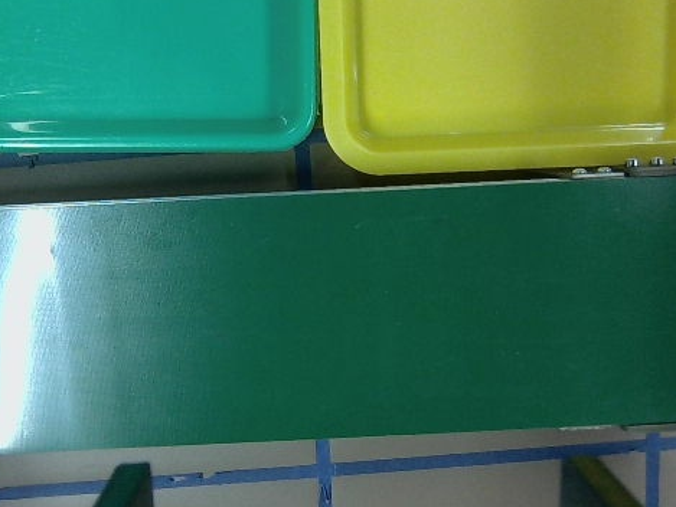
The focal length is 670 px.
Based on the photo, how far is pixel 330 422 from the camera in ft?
1.337

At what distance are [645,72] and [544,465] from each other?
11.08 inches

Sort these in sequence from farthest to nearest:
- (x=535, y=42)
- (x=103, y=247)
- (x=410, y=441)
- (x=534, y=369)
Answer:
(x=410, y=441)
(x=535, y=42)
(x=534, y=369)
(x=103, y=247)

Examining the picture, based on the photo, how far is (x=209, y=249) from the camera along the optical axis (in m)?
0.387

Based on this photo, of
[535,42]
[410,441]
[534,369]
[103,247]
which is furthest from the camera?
[410,441]

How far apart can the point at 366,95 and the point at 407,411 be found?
203 mm

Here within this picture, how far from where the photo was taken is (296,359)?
400 mm

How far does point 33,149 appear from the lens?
41.1 cm

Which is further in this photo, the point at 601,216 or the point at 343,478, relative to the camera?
the point at 343,478

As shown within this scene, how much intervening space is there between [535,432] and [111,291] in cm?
31.0

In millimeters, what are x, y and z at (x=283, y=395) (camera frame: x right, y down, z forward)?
(-33, 85, 404)

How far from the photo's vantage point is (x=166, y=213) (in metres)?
0.382

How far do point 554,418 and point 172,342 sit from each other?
233 millimetres

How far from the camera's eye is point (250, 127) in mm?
431

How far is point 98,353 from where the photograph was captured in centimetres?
39.4

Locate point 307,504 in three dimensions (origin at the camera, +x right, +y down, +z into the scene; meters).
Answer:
(-0.022, 0.182, 0.491)

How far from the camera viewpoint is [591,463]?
14.2 cm

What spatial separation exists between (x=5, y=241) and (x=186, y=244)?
0.105m

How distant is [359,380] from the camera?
0.404 meters

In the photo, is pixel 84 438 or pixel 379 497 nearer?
pixel 84 438

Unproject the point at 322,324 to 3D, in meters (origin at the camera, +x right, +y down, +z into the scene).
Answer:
(-0.009, 0.042, 0.397)

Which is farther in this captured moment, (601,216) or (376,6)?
(376,6)

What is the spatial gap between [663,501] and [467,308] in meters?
0.243
